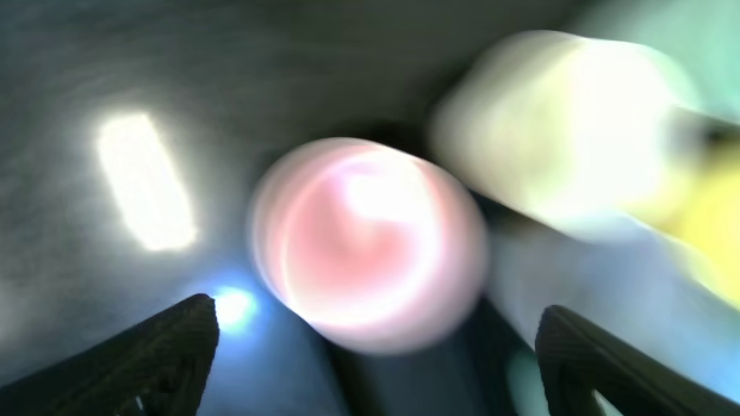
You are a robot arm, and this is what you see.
Seen from the camera, the cream cup at pixel [545, 124] lies at a depth of 19.1 centimeters.
In the depth comparison of the spot at [163, 11] and the spot at [446, 36], the closer one is the spot at [163, 11].
Straight-line distance, the spot at [576, 160] to the cream cup at pixel [545, 124]: 2.2 centimeters.
